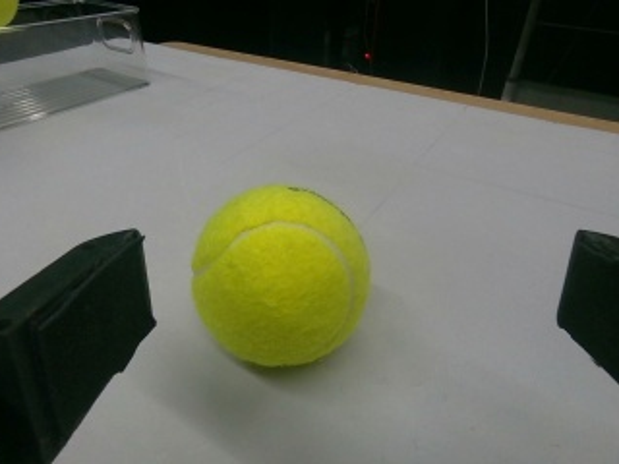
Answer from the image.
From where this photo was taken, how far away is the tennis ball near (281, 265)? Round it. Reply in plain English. In this image, the depth of the tennis ball near (281, 265) is roughly 13 centimetres.
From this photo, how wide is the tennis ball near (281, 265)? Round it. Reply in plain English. A grasp on the tennis ball near (281, 265) requires a jaw opening of about 6 centimetres.
